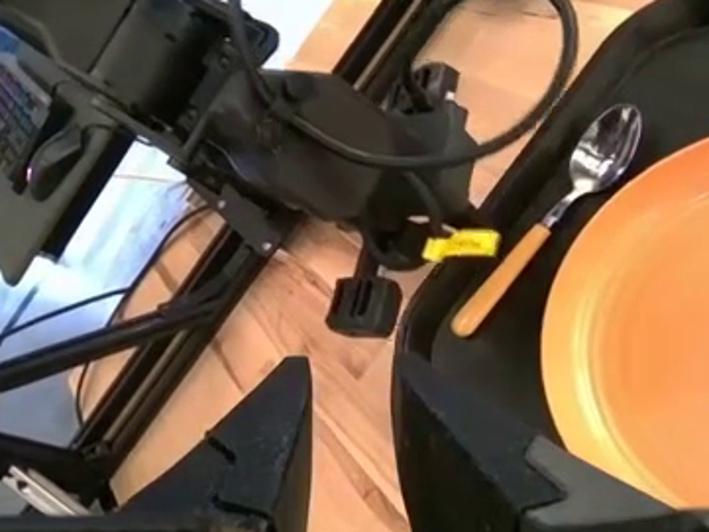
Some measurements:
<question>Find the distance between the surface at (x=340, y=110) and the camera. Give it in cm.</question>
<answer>29.1 cm</answer>
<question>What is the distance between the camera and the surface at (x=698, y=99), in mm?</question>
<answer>445 mm</answer>
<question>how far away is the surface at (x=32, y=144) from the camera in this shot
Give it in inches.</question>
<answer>36.0 in</answer>
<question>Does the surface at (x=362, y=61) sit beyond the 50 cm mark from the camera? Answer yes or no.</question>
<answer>Yes</answer>
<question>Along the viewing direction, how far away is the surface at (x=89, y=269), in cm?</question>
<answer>265.7 cm</answer>
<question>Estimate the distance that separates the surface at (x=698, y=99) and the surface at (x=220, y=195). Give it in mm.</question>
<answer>444 mm</answer>
